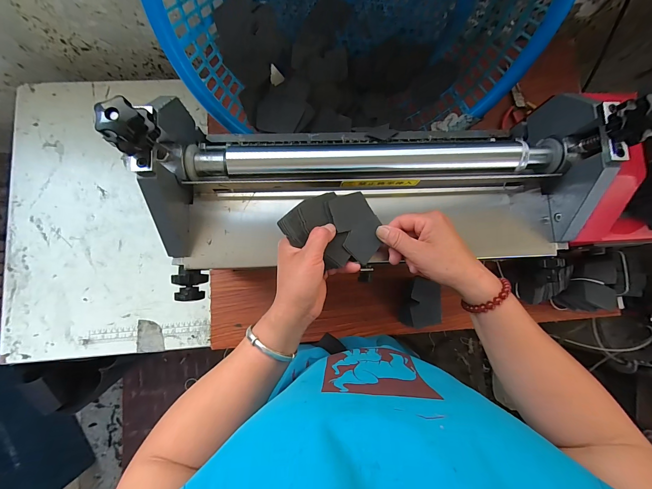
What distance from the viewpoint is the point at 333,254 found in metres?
0.348

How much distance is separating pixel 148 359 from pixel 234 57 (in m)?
1.207

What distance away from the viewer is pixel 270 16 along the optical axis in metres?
0.476

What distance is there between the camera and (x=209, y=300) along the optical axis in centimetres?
56.1

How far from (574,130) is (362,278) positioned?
33.8 cm

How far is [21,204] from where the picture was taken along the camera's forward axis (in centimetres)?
56.3

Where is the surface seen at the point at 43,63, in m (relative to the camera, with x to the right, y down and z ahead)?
(-0.614, -0.393, 0.641)

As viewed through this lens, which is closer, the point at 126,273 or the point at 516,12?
the point at 516,12

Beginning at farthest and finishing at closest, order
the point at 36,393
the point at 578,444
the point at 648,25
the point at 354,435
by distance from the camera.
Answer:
the point at 648,25 → the point at 36,393 → the point at 578,444 → the point at 354,435

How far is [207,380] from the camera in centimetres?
31.1

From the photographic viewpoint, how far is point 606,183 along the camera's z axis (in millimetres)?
349

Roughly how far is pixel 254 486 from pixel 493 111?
2.547ft

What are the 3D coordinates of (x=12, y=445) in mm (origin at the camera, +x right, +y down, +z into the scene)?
(-973, 625, 915)

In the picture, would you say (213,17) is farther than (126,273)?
No

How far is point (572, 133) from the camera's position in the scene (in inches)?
14.88

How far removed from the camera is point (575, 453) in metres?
0.272

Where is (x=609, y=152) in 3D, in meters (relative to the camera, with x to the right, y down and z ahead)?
(0.322, -0.104, 0.334)

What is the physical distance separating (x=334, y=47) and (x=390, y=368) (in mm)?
514

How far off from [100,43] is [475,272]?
0.817 metres

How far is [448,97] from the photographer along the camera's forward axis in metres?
0.540

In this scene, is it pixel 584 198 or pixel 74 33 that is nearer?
pixel 584 198

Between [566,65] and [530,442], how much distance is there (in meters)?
0.805

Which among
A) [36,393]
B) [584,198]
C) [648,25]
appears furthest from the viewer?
[648,25]
